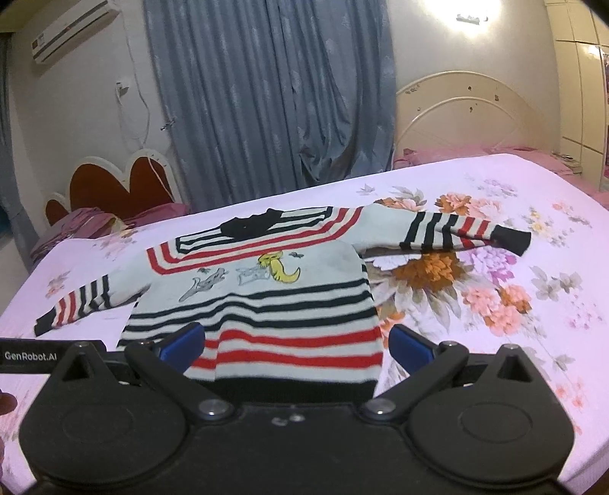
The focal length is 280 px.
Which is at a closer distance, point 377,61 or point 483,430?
point 483,430

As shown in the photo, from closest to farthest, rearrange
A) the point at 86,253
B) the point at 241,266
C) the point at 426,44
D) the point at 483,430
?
1. the point at 483,430
2. the point at 241,266
3. the point at 86,253
4. the point at 426,44

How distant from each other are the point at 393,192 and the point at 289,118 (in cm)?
115.6

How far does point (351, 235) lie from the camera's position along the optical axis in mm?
536

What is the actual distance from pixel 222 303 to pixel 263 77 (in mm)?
1546

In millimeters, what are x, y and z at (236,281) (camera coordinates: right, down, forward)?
(-110, 37, 487)

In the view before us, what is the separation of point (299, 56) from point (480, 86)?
4.213 ft

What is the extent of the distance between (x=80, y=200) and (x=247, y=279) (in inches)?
83.51

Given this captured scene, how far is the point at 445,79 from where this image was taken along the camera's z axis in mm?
1431

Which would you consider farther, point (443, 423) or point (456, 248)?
point (456, 248)

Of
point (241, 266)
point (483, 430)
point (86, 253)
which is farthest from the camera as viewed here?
point (86, 253)

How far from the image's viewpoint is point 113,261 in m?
0.667

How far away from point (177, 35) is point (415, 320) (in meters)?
1.947

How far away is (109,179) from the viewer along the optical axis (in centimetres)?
169.2

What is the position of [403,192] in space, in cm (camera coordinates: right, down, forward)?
(26.2, -17.0, 67.0)

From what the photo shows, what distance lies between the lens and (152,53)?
1286 mm

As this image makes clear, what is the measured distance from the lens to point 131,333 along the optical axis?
16.30 inches

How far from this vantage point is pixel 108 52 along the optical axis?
124.4 cm

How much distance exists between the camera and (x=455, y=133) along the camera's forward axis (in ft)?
5.333

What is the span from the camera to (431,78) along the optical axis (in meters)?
1.435

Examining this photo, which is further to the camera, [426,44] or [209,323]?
[426,44]

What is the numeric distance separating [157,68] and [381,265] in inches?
72.04

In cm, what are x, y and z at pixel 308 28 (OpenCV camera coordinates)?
(5.4, -136.5, 126.4)
